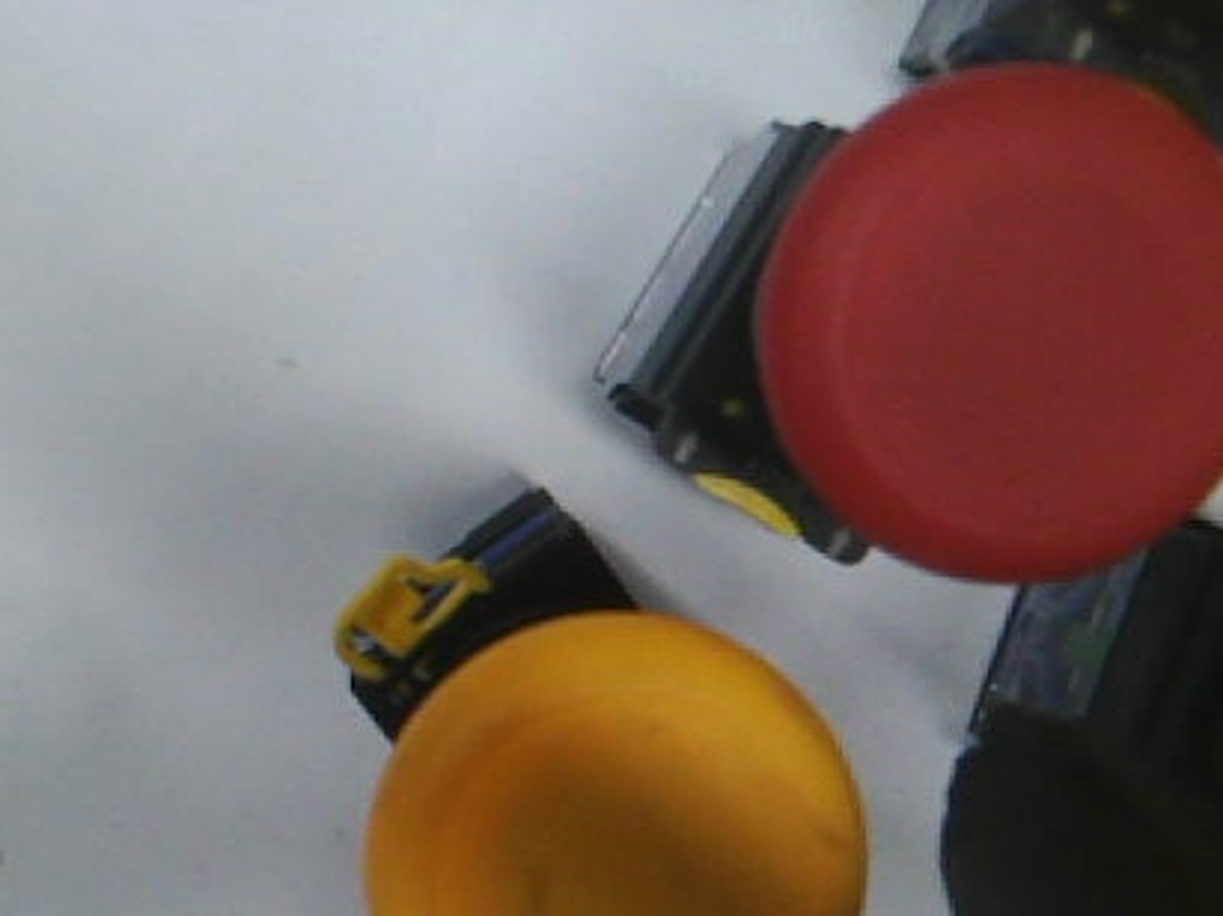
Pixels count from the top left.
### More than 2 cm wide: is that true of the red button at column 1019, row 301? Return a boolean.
true

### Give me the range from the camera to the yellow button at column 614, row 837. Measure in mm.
I'd say 111 mm.

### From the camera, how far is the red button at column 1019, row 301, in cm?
I'd estimate 10.8 cm.

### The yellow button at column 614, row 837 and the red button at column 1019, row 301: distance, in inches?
Approximately 2.0 in.

